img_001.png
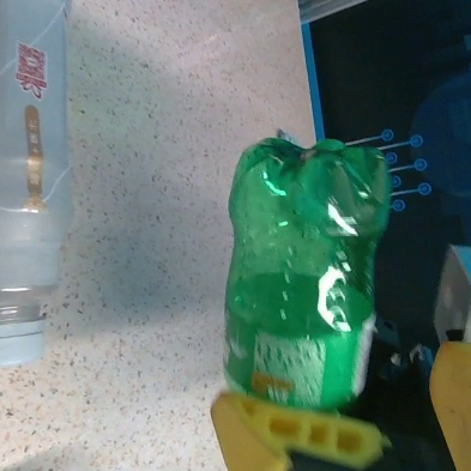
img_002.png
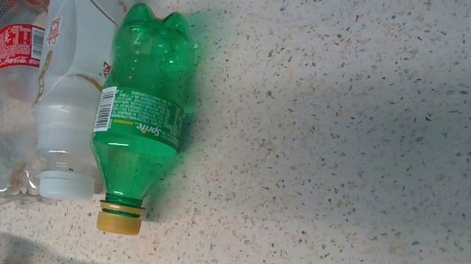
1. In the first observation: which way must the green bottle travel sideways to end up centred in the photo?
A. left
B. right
A
